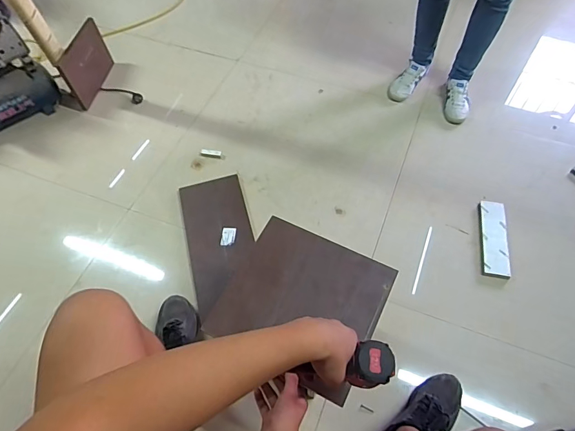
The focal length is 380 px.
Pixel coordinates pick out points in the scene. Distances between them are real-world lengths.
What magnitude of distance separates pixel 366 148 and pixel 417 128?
8.45 inches

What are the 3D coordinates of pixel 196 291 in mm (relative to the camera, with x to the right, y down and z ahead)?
(-260, 220, 1131)

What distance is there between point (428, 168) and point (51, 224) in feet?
4.188

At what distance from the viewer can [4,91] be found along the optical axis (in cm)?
143.6

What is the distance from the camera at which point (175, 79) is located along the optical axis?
1618 millimetres

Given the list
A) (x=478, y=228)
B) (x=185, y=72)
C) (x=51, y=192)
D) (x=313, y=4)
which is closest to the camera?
(x=478, y=228)

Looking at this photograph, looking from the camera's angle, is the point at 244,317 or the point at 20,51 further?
the point at 20,51

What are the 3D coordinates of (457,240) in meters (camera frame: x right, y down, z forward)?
(0.551, 0.081, 1.212)

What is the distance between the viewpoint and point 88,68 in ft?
5.018

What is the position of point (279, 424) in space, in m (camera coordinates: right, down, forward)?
(-0.012, 0.333, 0.615)

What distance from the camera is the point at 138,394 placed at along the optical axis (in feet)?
1.102

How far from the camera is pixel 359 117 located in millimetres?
1452

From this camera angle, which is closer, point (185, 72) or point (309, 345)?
point (309, 345)

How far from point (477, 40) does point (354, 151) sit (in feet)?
1.867

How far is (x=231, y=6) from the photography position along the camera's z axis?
6.315 ft

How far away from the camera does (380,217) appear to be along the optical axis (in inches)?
48.70

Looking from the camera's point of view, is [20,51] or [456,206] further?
[20,51]

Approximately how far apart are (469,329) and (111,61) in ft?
5.598

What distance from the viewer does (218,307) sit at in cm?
78.9

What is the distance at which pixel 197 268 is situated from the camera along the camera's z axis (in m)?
1.168

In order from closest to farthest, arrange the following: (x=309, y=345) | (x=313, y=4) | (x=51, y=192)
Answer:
(x=309, y=345) → (x=51, y=192) → (x=313, y=4)

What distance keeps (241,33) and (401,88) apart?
0.803m

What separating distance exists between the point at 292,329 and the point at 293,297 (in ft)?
1.046
